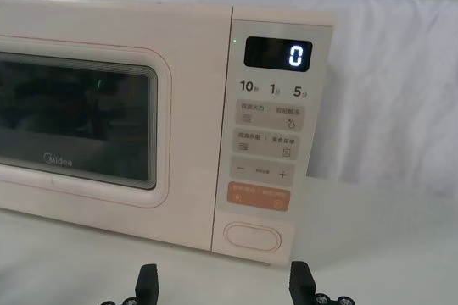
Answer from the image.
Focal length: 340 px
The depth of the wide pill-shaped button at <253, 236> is 13.3 in.
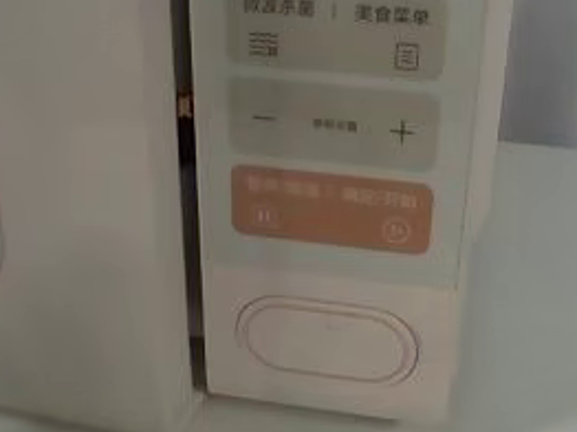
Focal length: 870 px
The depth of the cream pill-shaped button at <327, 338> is 10.7 in.
